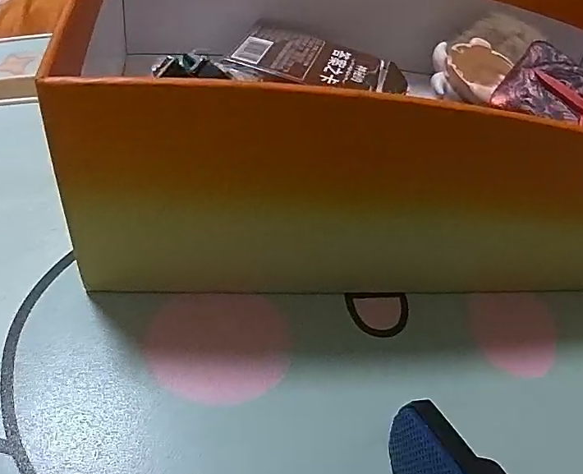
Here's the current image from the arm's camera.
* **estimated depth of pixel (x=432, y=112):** 10 centimeters
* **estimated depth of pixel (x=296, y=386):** 12 centimeters
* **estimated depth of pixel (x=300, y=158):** 10 centimeters
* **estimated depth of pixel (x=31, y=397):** 10 centimeters
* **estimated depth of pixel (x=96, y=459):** 10 centimeters
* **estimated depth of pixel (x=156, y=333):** 12 centimeters
